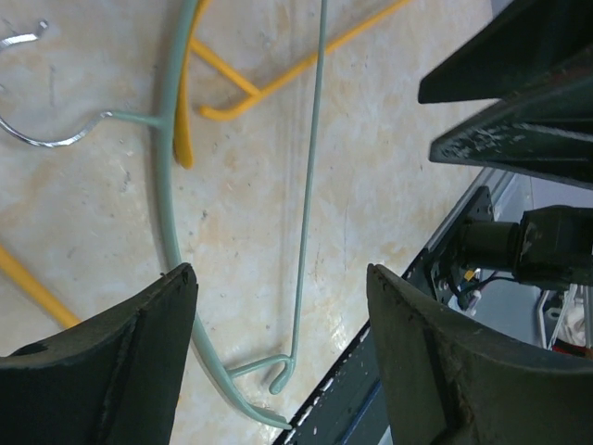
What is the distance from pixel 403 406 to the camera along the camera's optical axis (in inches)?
4.15

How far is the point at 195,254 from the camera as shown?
247mm

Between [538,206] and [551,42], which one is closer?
[551,42]

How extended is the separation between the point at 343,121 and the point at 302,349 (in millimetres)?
194

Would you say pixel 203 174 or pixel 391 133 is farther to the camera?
pixel 391 133

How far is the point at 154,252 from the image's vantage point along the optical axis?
22.7cm

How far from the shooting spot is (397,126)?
0.41 m

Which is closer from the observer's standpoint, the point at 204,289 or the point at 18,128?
the point at 18,128

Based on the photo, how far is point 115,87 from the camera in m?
0.20

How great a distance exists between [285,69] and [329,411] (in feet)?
0.95

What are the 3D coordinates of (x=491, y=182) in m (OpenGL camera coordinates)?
(0.292, 0.060, -0.610)

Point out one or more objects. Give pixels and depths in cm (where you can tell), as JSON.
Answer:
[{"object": "thin pale-green plastic hanger", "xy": [167, 185]}, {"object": "marbled beige tabletop", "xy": [242, 214], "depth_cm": 27.2}]

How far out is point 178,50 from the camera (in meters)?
0.22

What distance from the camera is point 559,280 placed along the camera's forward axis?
1.402 feet

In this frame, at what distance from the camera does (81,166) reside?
0.20 m

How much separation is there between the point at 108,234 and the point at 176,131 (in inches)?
2.70

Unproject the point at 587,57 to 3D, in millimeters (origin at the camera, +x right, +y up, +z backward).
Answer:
(105, 60, -148)

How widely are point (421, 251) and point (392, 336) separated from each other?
0.37 m
